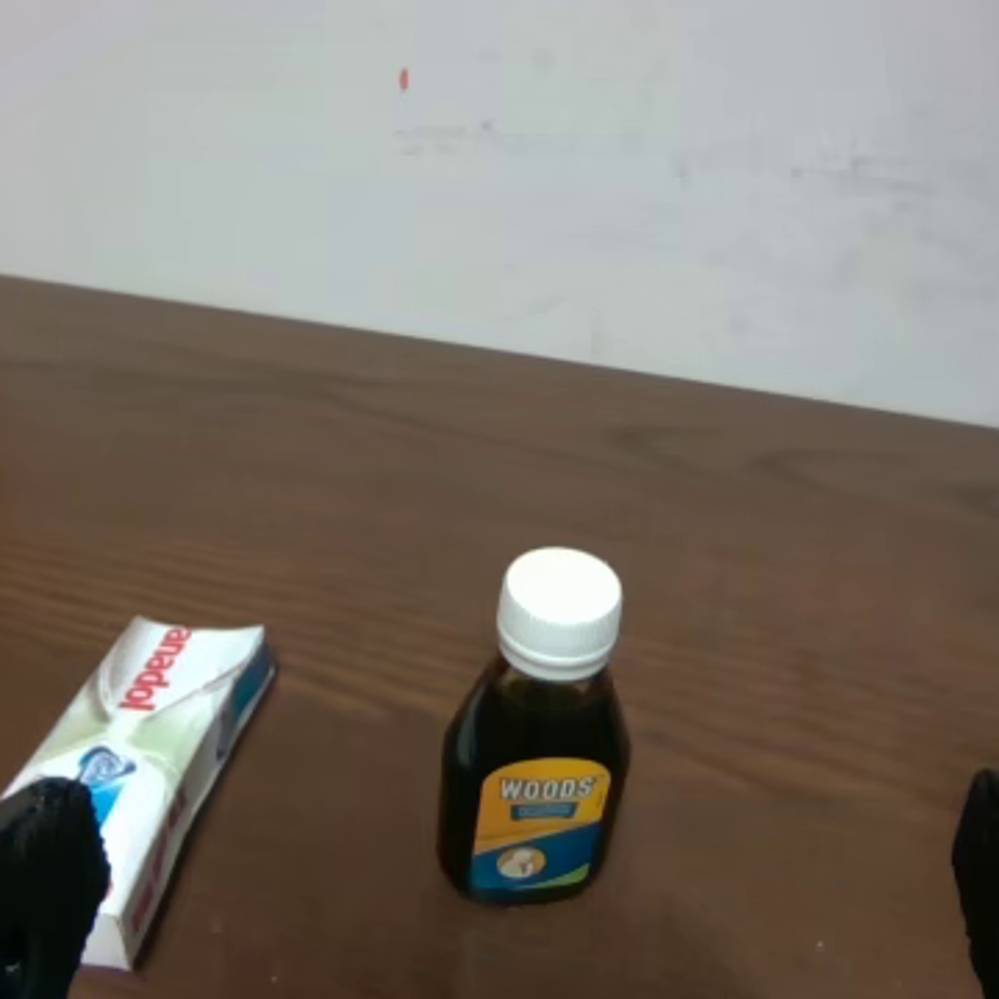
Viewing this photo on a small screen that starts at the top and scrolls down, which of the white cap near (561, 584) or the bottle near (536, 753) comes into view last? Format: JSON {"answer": "the bottle"}
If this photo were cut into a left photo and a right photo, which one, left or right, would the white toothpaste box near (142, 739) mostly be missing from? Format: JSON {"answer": "right"}
